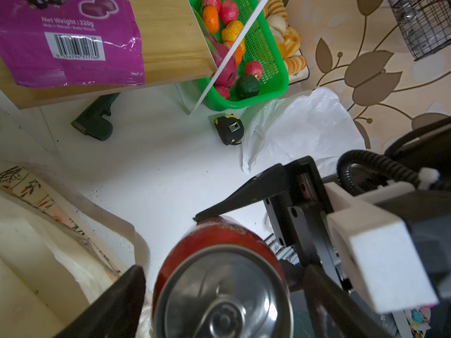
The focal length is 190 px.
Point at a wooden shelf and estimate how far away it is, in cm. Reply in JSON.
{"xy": [172, 44], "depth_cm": 31.7}
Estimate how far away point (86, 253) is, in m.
0.139
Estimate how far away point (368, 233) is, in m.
0.070
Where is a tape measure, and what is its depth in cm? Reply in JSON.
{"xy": [229, 133], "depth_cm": 49.0}
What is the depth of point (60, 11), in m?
0.188
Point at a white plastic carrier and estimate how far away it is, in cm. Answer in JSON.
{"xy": [301, 129], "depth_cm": 64.6}
